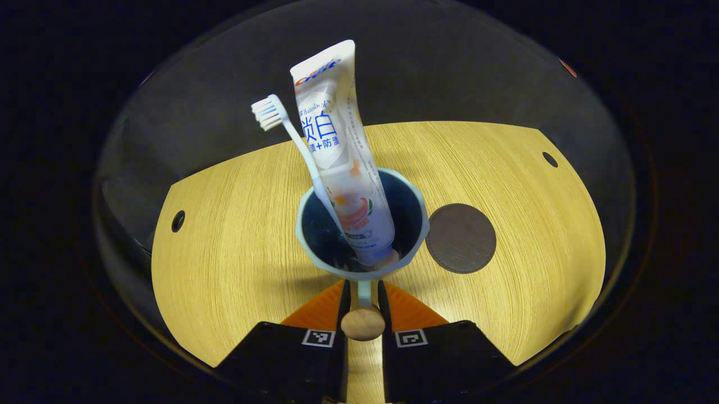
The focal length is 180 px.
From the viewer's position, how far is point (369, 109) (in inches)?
11.33

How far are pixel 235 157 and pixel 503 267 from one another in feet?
1.785

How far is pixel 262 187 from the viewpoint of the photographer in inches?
10.75

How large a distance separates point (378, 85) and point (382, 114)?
76 millimetres

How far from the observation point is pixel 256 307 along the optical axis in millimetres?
169

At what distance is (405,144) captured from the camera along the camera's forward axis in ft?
0.969

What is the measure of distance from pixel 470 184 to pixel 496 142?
0.204 metres

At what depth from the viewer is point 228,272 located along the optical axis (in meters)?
0.195

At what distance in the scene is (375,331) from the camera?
0.069 metres

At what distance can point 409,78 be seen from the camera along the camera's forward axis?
218 millimetres

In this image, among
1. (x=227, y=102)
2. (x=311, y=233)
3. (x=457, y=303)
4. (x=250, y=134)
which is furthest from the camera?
(x=250, y=134)

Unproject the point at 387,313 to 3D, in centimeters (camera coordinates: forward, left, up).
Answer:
(8.5, -1.7, -7.1)

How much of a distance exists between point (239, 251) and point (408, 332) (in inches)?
9.84

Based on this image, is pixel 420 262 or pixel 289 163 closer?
pixel 420 262

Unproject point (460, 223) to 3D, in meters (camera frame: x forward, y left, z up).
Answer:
(0.205, -0.132, -0.027)

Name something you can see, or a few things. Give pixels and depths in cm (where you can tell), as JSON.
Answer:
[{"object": "cup", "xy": [413, 246]}, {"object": "coaster", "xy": [460, 237], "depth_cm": 19.5}, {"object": "toothbrush", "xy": [312, 166]}]

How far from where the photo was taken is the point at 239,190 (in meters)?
0.275

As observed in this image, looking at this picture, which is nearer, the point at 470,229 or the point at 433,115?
the point at 470,229
